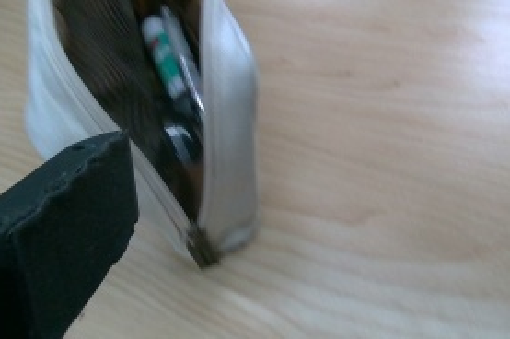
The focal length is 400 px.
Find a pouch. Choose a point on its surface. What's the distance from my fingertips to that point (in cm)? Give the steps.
Where the fingertips would meet: pixel (328, 148), depth ~ 11.2 cm
Pouch: pixel (221, 109), depth ~ 14.2 cm
Ahead = object depth - fingertip depth = 14.2 - 11.2 = 3.0 cm
Right of the fingertips ~ -3.5 cm
Down from the fingertips ~ -1.2 cm
Total distance = sqrt(ahead**2 + right**2 + down**2) = sqrt(3.0**2 + (-3.5)**2 + (-1.2)**2) = 4.8 cm
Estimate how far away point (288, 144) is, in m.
0.238
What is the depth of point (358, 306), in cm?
17.1
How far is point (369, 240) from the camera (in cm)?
19.2
